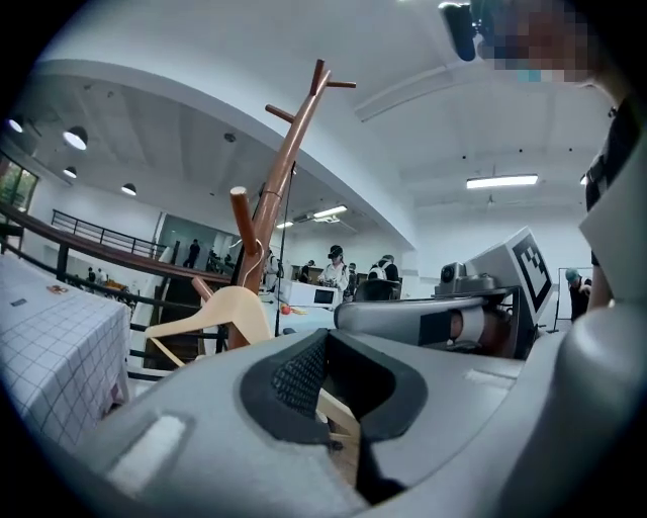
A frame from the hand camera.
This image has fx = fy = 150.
Where along the depth axis is the surface at (x=322, y=338), counting from the camera? Reply in plain English. Maybe 0.09m.
Depth of the surface at (x=387, y=166) from the viewer? Reply in plain English. It's roughly 2.35m from the lens.
I'd like the distance from the camera to the surface at (x=293, y=122). Reply in plain English. 0.24m.
What distance is there between the surface at (x=345, y=244) and the surface at (x=438, y=203)? Reply in plain English. Around 2.78m.
How far into the scene is the surface at (x=345, y=244), counting from the camera? Reply in plain English. Estimated at 4.69m.
Relative to the camera, is the surface at (x=447, y=295) farther off than the surface at (x=438, y=203)? No.
Please give distance of the surface at (x=439, y=250) from the surface at (x=293, y=122). Reply in plain English. roughly 3.86m
Give the depth of the surface at (x=439, y=250) relative to the camera. Reply in plain English. Estimated at 3.03m.
